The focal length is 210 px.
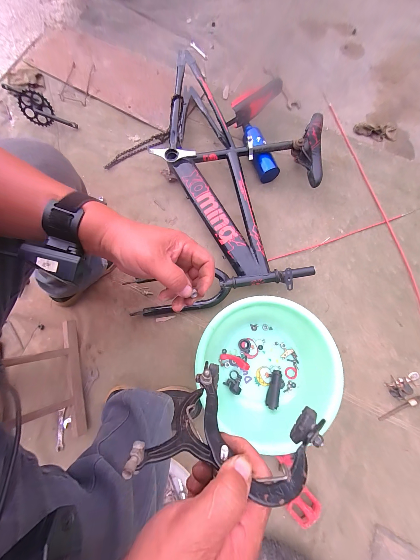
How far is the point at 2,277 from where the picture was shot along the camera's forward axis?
0.32 metres

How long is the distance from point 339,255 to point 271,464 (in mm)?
644

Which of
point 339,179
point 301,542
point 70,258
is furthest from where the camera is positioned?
point 339,179

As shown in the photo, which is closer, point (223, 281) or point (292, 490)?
point (292, 490)

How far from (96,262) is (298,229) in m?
0.63

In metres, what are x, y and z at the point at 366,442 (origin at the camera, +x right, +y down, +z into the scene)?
(0.433, 0.451, 0.594)

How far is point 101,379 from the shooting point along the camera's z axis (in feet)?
2.09

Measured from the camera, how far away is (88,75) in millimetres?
856

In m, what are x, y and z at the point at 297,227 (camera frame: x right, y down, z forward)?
(0.294, -0.177, 0.723)

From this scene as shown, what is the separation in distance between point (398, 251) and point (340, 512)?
76.7 cm

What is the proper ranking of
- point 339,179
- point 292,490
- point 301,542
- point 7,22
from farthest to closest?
point 7,22
point 339,179
point 301,542
point 292,490

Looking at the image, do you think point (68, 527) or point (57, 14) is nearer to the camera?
point (68, 527)

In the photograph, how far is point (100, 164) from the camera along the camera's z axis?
2.659 feet

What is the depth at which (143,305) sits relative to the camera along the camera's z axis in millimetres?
686

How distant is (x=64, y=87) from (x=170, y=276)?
1.19 metres

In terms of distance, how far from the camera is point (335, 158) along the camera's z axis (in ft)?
2.59

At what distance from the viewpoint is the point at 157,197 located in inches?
31.10

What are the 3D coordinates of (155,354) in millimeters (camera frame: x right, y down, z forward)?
(-170, 233, 669)

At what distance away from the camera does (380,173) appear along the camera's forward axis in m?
0.76

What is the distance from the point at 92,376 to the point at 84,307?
20.9 centimetres

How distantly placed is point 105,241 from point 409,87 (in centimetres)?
122.9

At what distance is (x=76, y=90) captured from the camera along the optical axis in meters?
0.88
